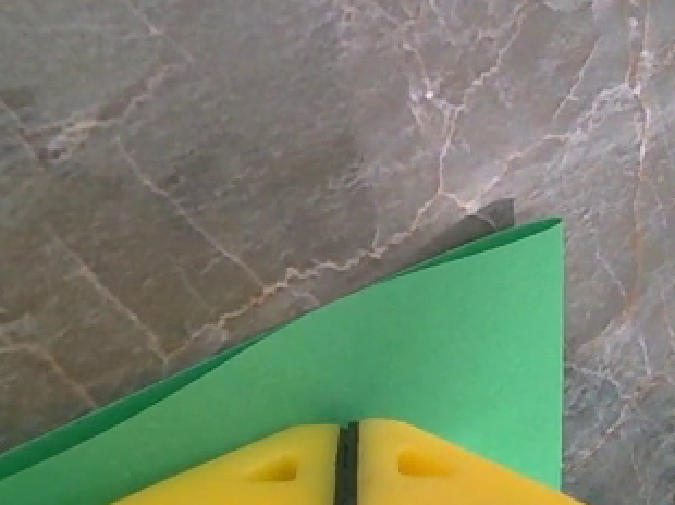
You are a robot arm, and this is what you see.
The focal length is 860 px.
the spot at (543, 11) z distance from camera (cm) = 9.2
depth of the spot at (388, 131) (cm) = 8.5
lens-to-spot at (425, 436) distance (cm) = 8.9
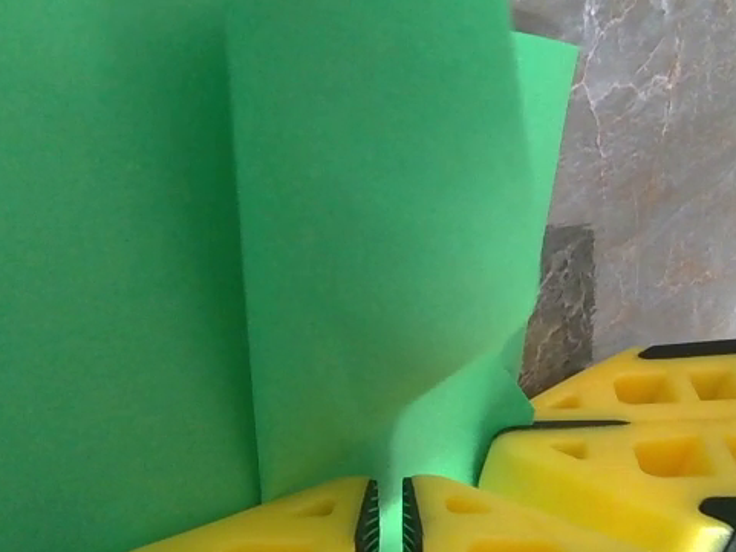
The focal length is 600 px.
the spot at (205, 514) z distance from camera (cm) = 7.5
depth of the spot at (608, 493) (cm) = 8.7
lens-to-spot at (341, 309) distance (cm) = 7.3
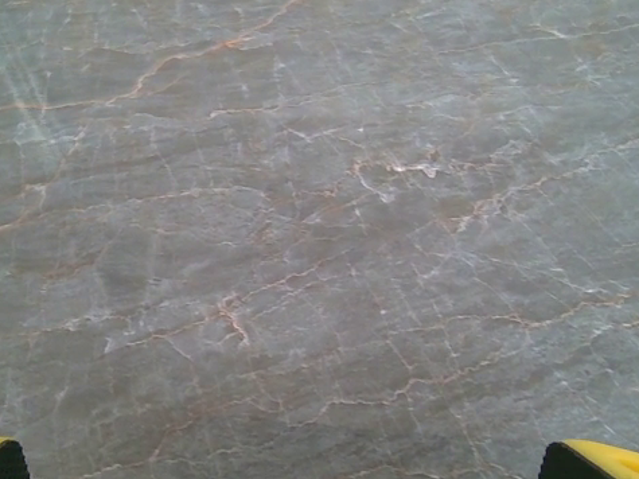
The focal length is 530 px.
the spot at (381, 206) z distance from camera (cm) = 22.4
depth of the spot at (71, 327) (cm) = 18.6
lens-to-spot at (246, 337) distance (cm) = 18.4
